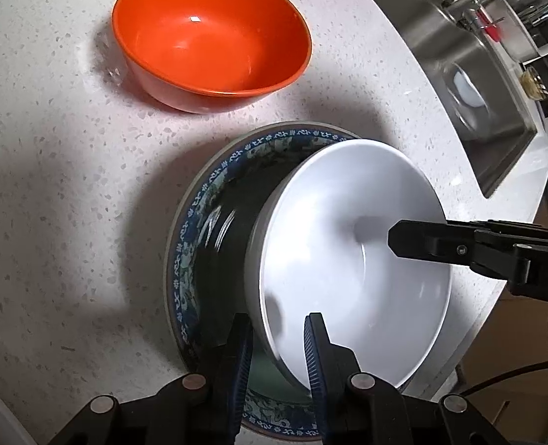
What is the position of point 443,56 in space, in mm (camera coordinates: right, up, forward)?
(550, 567, 785)

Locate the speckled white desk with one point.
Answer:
[16,152]

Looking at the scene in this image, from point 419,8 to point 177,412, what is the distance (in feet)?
2.987

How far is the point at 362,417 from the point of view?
6.1 centimetres

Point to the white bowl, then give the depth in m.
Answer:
(352, 266), 0.167 m

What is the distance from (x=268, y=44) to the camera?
0.599ft

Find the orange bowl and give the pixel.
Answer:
(210, 35)

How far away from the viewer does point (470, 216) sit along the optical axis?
27.6 cm

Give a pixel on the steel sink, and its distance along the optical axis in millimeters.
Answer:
(461, 57), 774 millimeters

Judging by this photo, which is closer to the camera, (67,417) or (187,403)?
(187,403)

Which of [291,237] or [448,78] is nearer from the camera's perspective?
[291,237]

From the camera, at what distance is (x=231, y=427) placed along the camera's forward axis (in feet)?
0.197

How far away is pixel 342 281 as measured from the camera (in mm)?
162

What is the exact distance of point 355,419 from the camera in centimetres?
6.1

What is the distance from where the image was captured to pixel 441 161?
261mm

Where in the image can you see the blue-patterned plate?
(208,206)

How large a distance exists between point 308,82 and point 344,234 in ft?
0.383

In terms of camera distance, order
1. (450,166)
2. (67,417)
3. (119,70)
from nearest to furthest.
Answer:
(67,417), (119,70), (450,166)

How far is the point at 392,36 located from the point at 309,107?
189 mm

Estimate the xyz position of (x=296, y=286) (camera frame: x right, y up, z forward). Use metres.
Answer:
(0.011, -0.032, 0.148)

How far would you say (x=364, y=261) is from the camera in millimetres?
171

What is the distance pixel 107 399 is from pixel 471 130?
1108 millimetres
